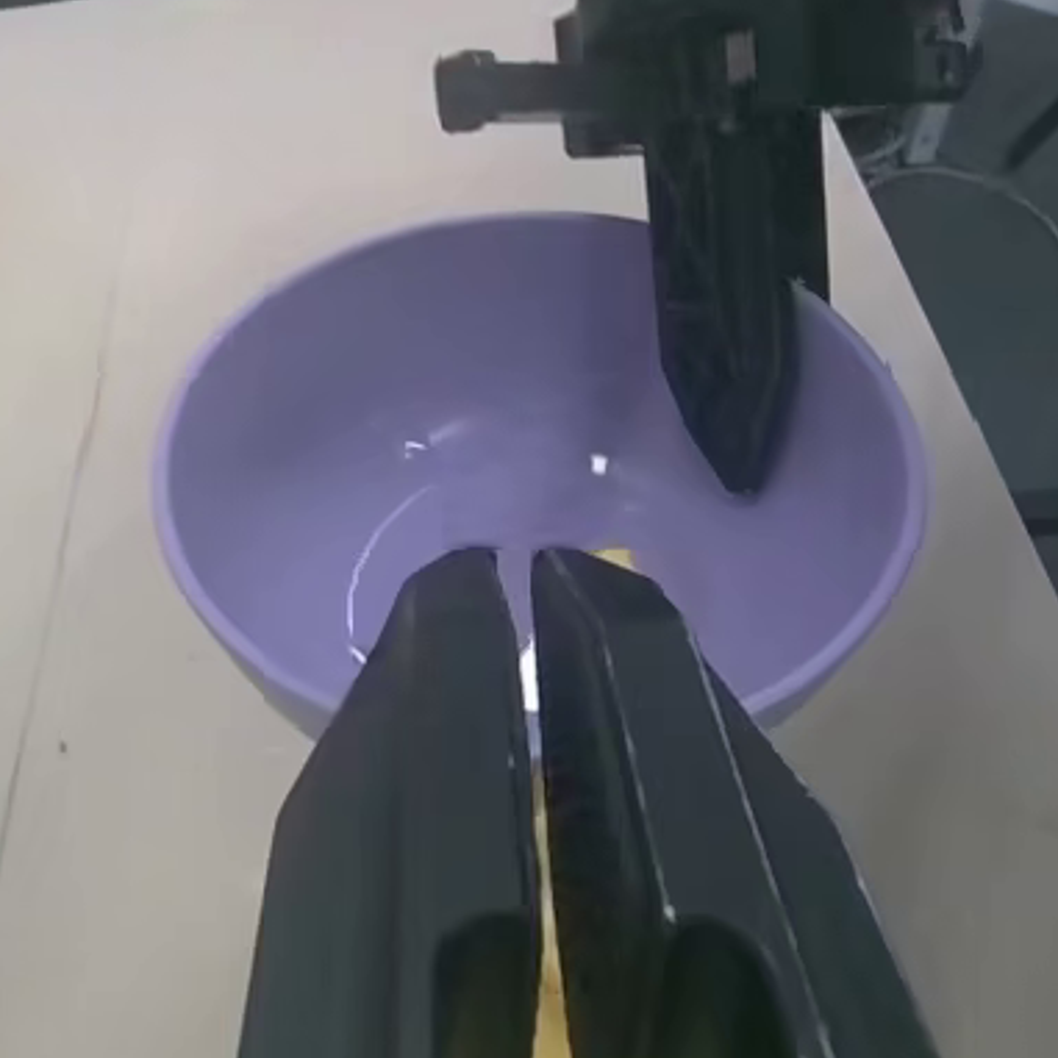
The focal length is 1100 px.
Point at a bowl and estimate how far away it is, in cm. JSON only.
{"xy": [451, 387], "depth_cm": 23.2}
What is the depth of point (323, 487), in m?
0.220
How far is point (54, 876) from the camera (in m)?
0.343
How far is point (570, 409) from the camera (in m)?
0.229
